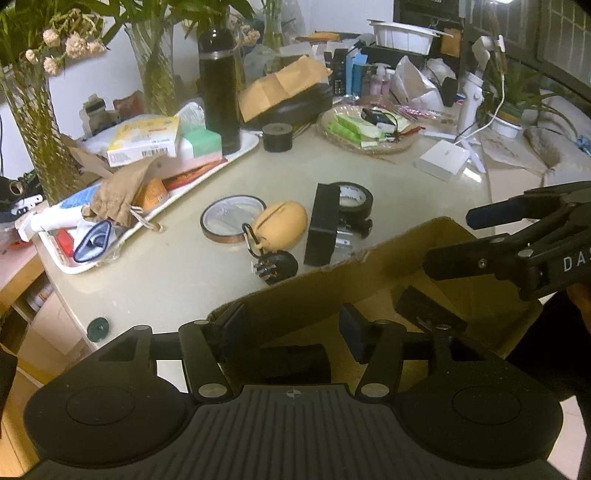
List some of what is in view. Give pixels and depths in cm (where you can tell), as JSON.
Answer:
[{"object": "tan pouch", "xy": [282, 222], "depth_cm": 28.5}, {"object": "black flask", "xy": [220, 88], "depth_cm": 40.4}, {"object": "amber tape ring", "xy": [232, 220]}, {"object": "small black mount", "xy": [277, 263], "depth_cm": 27.3}, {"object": "open cardboard box", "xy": [332, 288], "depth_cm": 21.4}, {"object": "black rectangular block", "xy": [323, 225], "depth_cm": 26.1}]

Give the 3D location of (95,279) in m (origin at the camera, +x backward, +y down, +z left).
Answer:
(-0.279, 0.042, 0.248)

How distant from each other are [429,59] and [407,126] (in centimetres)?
74.4

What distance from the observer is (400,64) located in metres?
0.623

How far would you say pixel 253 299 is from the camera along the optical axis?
17.9 centimetres

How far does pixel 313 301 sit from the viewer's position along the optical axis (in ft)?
0.696

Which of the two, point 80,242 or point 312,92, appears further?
point 312,92

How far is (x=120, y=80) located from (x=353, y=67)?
77.2 cm

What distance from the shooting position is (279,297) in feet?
0.620

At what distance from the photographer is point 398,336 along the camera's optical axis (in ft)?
0.297

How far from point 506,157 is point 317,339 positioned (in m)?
1.331

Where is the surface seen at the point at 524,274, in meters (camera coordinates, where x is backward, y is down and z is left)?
(-0.080, 0.011, -0.092)

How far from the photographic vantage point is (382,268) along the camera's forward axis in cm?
23.5

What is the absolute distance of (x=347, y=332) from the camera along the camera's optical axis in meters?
0.125

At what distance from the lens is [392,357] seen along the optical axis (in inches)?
2.98

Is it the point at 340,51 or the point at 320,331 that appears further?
the point at 340,51

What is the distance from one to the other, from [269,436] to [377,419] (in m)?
0.023

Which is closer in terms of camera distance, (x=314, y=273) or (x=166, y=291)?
(x=314, y=273)
